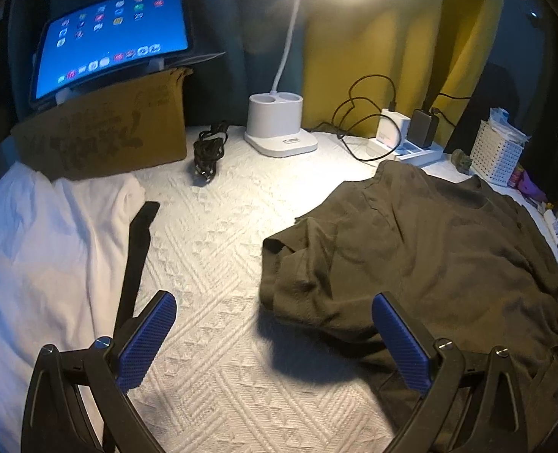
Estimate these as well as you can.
Which one is deeper in the image, the desk lamp @ (279, 126) or the cardboard box @ (121, 132)? Reply in plain English.
=> Of the cardboard box @ (121, 132) and the desk lamp @ (279, 126), the one with the larger depth is the desk lamp.
Looking at this photo, what's the depth of the white textured bedspread @ (216, 265) (cm)? Reply in plain English.
=> The white textured bedspread @ (216, 265) is at a depth of 18.7cm.
Tell me which of the spot at pixel (110, 235) and the spot at pixel (215, 379) sits nearer to the lens. Reply in plain English.
=> Of the spot at pixel (110, 235) and the spot at pixel (215, 379), the camera is closer to the spot at pixel (215, 379).
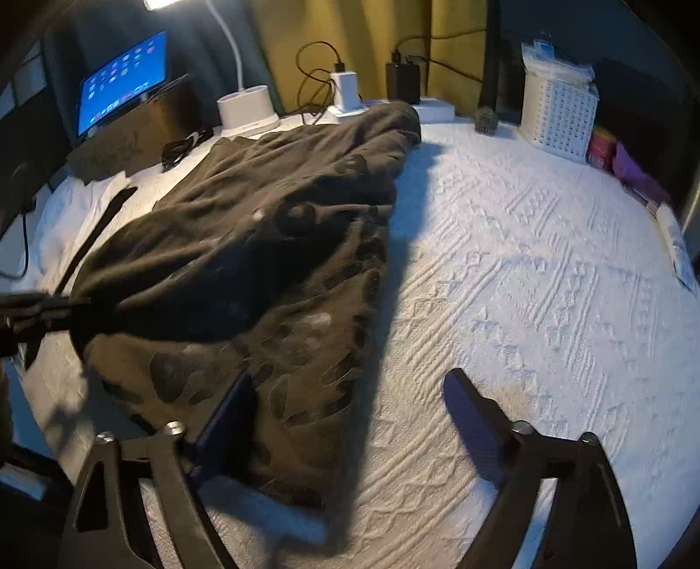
Which one is deeper in the image, the spot at pixel (253, 255) or the spot at pixel (509, 171)? Reply in plain English.
=> Of the spot at pixel (509, 171) and the spot at pixel (253, 255), the one with the larger depth is the spot at pixel (509, 171).
Looking at this photo, what's the depth of the spot at pixel (233, 153) (cm)? Reply in plain English.
=> The spot at pixel (233, 153) is at a depth of 24.9cm.
Tell me which of the spot at pixel (216, 386) and the spot at pixel (554, 235) sits nearer to the lens. Reply in plain English.
=> Of the spot at pixel (216, 386) and the spot at pixel (554, 235), the camera is closer to the spot at pixel (216, 386).
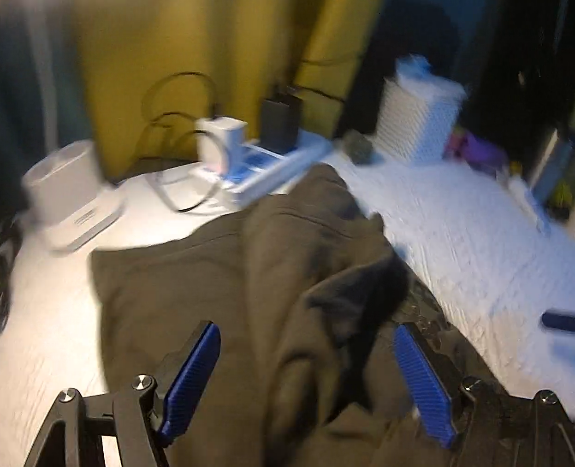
Which one is deeper in the image, the white perforated container @ (421, 117) or the white box @ (72, 192)? Reply in plain English.
=> Of the white box @ (72, 192) and the white perforated container @ (421, 117), the one with the larger depth is the white perforated container.
Looking at this photo, what's the depth of the rumpled dark garment @ (236, 297) (cm)? Reply in plain English.
=> The rumpled dark garment @ (236, 297) is at a depth of 20.0cm.
Tell me which of the spot at pixel (278, 83) and the spot at pixel (290, 211) sits nearer to the lens. Reply in plain English.
=> Of the spot at pixel (278, 83) and the spot at pixel (290, 211), the camera is closer to the spot at pixel (290, 211).
